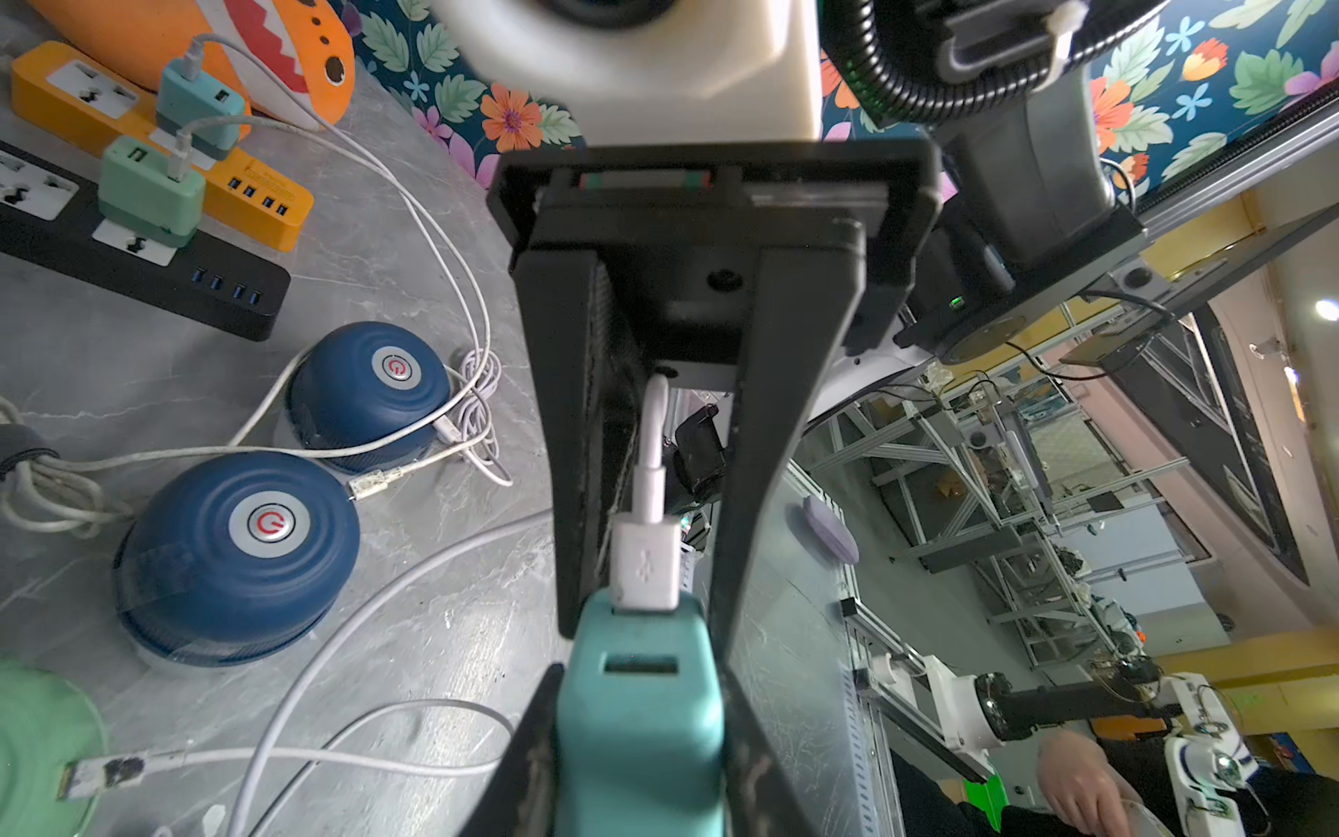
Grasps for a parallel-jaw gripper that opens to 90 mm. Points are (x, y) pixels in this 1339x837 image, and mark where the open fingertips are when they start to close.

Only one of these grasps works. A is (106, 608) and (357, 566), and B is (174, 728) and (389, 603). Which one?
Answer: A

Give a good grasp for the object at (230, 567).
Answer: [[103, 594], [354, 574]]

